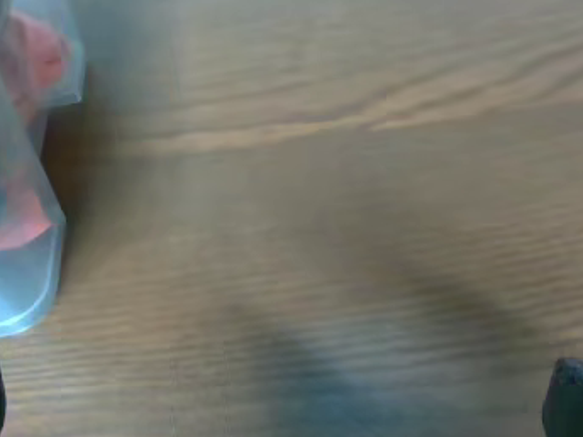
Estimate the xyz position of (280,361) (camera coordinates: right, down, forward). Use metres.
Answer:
(-0.005, 0.060, 0.232)

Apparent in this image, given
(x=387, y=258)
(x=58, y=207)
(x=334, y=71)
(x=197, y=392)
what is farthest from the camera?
(x=334, y=71)

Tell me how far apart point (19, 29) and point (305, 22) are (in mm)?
192

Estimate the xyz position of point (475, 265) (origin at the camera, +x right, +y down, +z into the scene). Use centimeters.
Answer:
(8.3, 2.1, 25.1)

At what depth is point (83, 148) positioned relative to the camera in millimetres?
330

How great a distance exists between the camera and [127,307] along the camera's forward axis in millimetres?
256

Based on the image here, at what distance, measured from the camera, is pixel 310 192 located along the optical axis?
0.946 ft

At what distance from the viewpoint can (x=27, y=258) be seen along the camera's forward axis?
0.240 m

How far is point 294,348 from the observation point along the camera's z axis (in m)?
0.235

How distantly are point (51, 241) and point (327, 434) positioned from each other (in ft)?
0.529

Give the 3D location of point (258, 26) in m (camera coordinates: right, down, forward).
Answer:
(-0.024, -0.139, 0.392)

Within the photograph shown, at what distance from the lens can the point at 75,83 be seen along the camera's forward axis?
0.363m

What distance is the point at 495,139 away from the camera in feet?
0.976

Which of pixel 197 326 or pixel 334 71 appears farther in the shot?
pixel 334 71

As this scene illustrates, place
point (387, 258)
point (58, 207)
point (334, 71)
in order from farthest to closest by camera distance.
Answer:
1. point (334, 71)
2. point (58, 207)
3. point (387, 258)

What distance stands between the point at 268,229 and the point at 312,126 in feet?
0.252

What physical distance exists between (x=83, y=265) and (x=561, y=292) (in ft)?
0.731

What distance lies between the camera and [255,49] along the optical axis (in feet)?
1.227

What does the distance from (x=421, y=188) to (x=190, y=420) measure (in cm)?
15.6

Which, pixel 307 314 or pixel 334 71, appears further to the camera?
pixel 334 71

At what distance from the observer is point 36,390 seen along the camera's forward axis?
23.5cm

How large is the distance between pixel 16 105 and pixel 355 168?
0.175 meters

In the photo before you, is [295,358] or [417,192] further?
[417,192]
